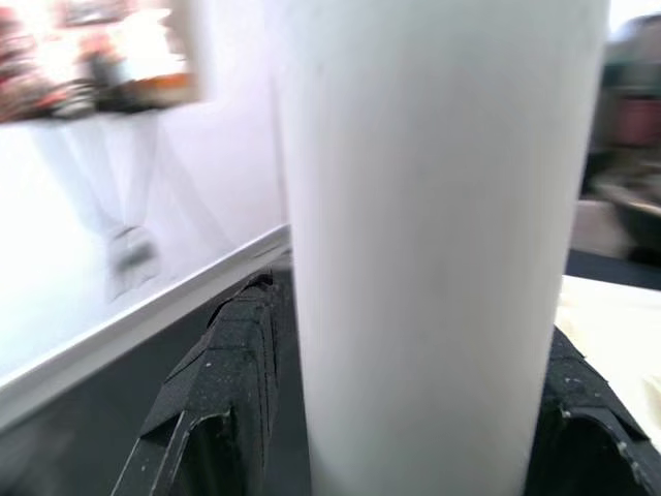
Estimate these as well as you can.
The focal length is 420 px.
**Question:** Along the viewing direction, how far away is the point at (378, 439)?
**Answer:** ~0.060 m

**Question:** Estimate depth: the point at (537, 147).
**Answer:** ~0.047 m

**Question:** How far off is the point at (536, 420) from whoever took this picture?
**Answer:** ~0.062 m

